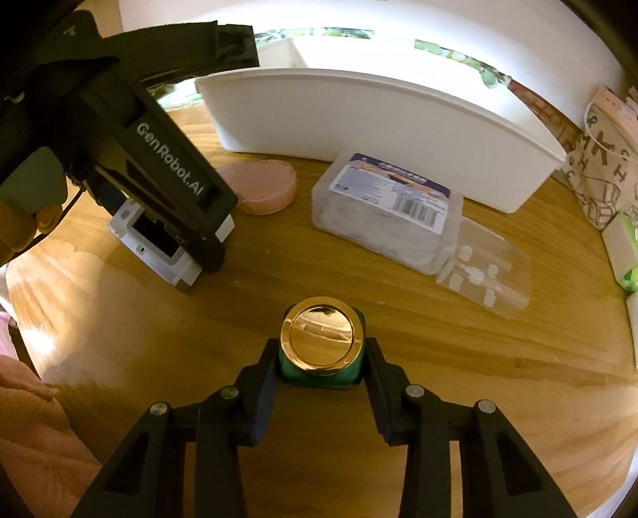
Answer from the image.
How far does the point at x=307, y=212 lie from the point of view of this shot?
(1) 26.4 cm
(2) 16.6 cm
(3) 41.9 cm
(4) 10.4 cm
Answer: (2)
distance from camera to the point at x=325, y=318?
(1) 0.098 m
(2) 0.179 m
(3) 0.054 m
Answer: (1)
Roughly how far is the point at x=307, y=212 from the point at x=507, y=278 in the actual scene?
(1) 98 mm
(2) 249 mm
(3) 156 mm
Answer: (3)
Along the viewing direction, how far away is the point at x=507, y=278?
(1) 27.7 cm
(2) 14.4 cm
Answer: (2)
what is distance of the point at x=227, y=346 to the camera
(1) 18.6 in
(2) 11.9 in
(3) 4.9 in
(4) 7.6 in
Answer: (3)
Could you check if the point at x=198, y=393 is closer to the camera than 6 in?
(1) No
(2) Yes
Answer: (2)
